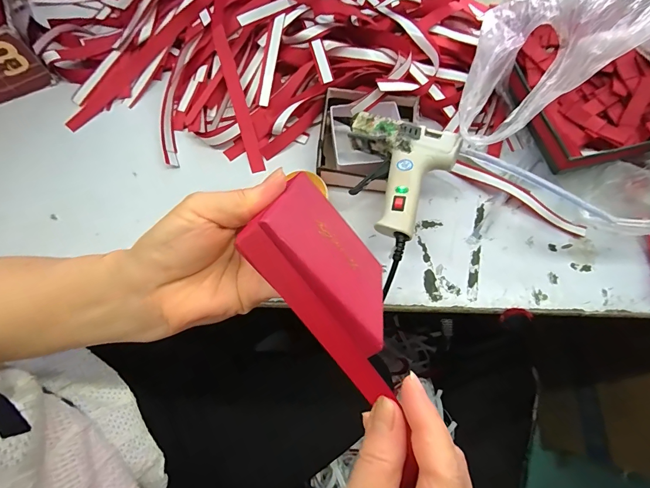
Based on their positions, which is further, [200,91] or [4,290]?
[200,91]

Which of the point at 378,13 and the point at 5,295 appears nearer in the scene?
the point at 5,295

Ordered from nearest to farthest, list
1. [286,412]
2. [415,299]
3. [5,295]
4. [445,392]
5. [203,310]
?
[203,310]
[5,295]
[415,299]
[286,412]
[445,392]

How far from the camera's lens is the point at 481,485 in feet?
2.042

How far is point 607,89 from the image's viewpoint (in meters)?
0.387

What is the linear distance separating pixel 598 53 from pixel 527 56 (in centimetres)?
13.1

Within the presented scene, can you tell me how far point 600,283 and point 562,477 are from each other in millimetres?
922

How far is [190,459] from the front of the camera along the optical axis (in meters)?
0.422

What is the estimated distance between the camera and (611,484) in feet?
3.077

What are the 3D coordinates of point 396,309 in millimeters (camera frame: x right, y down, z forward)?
(71, 65, 358)

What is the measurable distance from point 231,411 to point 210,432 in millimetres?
33

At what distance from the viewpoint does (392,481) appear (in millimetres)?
157

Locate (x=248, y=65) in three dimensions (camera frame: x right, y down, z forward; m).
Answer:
(-0.090, -0.209, 0.424)

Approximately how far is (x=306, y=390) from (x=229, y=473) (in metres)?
0.126

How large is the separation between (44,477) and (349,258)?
0.795 feet

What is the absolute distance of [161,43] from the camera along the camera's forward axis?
43.2cm

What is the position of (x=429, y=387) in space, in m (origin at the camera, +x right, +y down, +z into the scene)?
(0.234, 0.323, 0.811)

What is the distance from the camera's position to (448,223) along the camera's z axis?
0.387m

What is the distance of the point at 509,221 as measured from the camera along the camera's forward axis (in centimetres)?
38.8

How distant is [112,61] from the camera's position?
1.425ft

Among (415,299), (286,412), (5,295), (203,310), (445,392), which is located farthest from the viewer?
(445,392)

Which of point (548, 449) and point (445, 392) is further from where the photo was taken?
point (548, 449)

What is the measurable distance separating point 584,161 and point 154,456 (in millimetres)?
491
